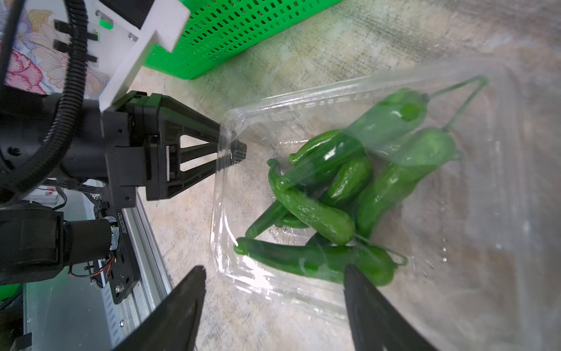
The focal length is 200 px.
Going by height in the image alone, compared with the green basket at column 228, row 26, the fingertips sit lower.
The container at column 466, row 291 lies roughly 12.8 cm from the fingertips.
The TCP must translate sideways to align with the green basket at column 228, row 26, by 5.0 cm to the left.
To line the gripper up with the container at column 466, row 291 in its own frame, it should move 12.3 cm to the right and 3.4 cm down.
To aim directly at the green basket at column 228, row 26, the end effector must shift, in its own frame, up.
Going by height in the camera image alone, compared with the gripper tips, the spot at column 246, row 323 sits lower.
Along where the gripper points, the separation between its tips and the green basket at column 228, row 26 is 18.5 cm.
